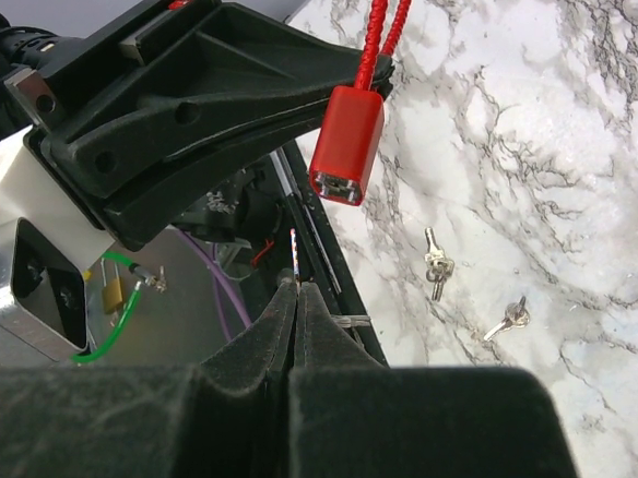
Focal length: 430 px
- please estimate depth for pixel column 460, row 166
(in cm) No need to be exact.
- Somewhere near 41 cm.
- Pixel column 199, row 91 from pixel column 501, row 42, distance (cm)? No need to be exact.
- About 35 cm, straight-line.
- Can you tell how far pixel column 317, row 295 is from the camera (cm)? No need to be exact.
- The camera is 13 cm from pixel column 317, row 295.
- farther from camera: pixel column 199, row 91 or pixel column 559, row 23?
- Pixel column 559, row 23 is more distant.
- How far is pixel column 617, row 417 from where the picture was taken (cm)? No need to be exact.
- Estimated at 31 cm.
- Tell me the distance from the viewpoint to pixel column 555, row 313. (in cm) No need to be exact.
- Pixel column 555, row 313 sits about 35 cm away.
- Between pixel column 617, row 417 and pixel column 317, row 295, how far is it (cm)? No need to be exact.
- Looks like 31 cm.
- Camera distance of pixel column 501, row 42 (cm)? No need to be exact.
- 41 cm or so.
